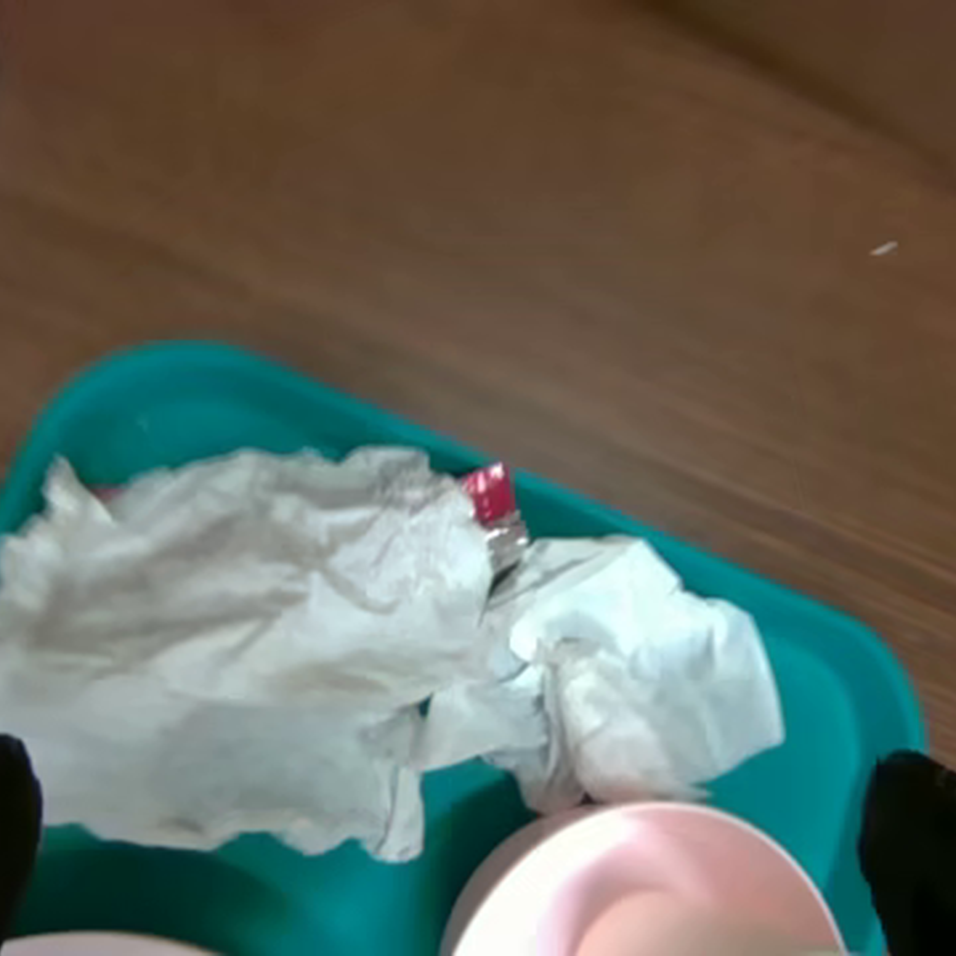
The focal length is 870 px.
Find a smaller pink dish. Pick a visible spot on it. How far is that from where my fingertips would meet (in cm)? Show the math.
Where the fingertips would meet: at (446, 785), depth ~ 9.5 cm
Smaller pink dish: at (667, 875), depth ~ 25.5 cm
Ahead = object depth - fingertip depth = 25.5 - 9.5 = 16.0 cm
Right of the fingertips ~ 6.4 cm
Down from the fingertips ~ 8.4 cm
Straight-line distance = sqrt(ahead**2 + right**2 + down**2) = sqrt(16.0**2 + 6.4**2 + 8.4**2) = 19.2 cm
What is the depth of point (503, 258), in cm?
30.1
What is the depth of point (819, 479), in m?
0.316
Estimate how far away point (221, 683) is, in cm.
21.4
